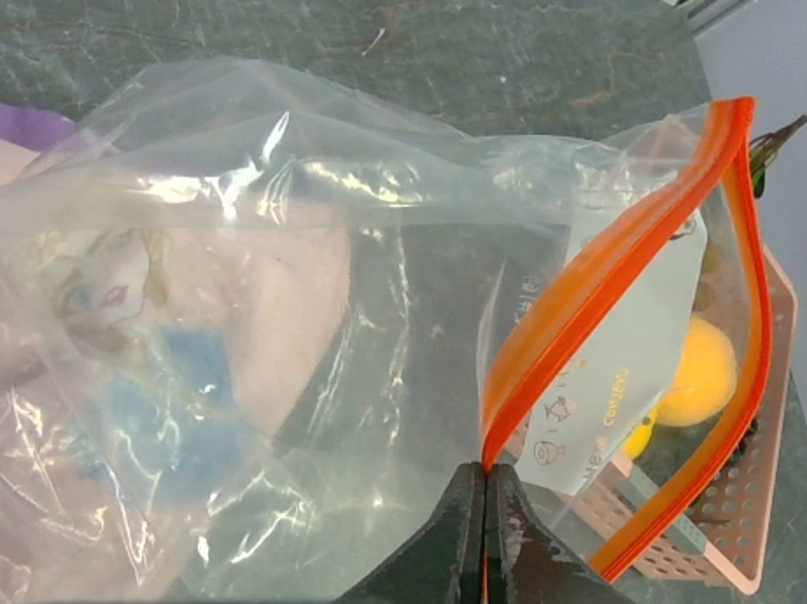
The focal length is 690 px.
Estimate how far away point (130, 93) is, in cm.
30.9
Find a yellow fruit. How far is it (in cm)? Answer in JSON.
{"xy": [704, 384], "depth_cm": 44.3}
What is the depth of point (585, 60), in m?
0.60
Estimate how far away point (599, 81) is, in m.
0.61
